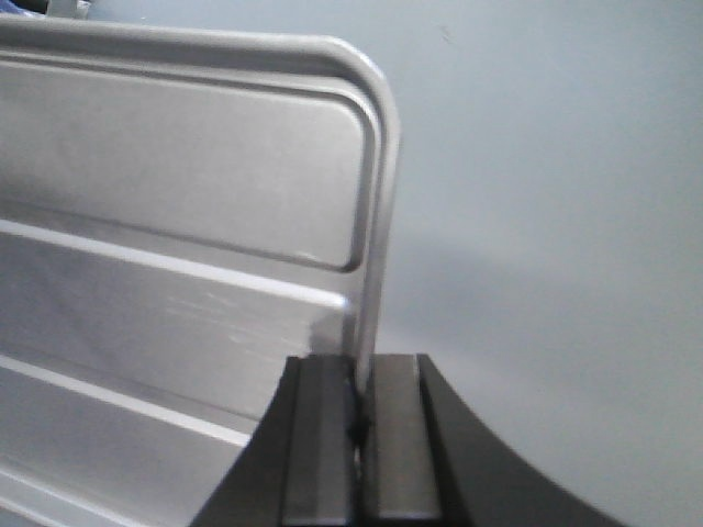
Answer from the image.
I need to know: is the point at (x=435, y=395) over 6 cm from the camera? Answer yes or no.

yes

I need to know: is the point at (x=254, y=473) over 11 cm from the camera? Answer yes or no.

no

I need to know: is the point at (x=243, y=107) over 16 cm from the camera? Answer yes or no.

no

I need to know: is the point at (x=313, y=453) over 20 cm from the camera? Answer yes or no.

no

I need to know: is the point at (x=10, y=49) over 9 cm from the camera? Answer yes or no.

yes

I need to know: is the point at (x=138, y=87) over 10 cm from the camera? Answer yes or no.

yes

